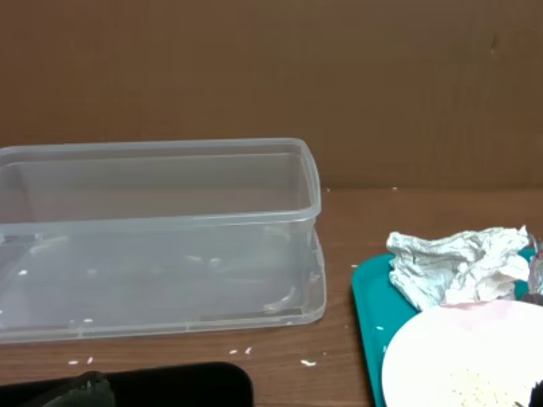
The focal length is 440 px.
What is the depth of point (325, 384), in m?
0.310
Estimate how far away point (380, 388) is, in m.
0.298
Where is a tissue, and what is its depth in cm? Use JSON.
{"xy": [463, 268], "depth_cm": 36.1}
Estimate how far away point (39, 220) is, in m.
0.484
